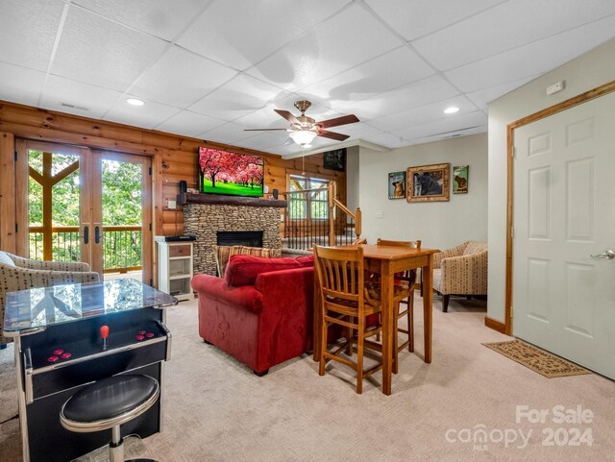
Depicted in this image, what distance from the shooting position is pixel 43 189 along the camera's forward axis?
13.3 ft

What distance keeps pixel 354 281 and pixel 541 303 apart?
6.80 feet

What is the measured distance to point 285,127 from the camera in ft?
15.3

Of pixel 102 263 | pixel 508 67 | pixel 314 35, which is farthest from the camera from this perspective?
pixel 102 263

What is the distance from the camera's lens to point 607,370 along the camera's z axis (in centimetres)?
234

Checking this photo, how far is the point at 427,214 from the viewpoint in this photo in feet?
18.0

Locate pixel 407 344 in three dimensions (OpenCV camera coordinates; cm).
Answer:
(87, 98, 264)

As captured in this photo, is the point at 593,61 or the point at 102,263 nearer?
the point at 593,61

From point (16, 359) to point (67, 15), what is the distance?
2240 mm

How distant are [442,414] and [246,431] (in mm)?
1199

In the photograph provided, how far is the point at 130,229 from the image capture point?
5.00 metres

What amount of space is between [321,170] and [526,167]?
16.1 feet

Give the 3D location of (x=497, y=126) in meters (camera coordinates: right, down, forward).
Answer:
(2.13, -1.18, 3.43)

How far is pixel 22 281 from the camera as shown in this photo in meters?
2.61

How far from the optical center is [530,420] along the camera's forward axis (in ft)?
6.09

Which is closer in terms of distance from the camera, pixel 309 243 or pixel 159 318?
pixel 159 318

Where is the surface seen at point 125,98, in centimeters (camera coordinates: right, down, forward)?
(-211, -154, 354)

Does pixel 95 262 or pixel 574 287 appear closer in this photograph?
pixel 574 287

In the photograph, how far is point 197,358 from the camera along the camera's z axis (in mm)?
2688

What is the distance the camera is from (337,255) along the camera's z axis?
7.22ft

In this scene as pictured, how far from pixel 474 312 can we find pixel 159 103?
4.81 meters

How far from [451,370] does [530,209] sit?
177 centimetres

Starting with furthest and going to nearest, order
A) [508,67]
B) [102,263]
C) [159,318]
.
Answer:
[102,263] > [508,67] > [159,318]
